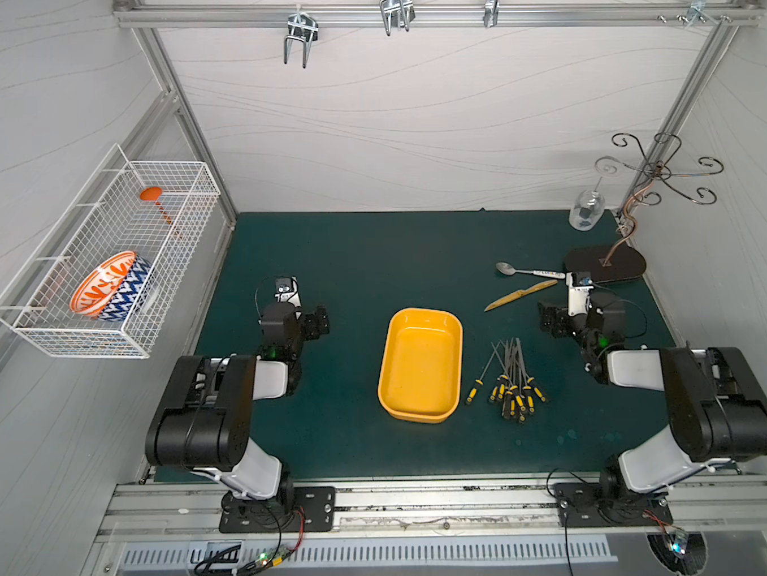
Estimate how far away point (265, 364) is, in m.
0.63
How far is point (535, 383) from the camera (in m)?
0.90
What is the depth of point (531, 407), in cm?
86.1
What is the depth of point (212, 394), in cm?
52.3
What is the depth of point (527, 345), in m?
0.96
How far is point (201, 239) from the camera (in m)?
0.76
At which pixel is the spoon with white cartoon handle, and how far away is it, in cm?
(501, 267), 109.5 cm
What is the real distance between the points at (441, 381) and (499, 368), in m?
0.13
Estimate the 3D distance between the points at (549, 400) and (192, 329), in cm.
87.1
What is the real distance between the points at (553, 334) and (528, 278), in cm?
23.9
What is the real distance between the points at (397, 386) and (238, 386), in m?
0.47
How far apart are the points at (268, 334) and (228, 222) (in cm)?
64.8
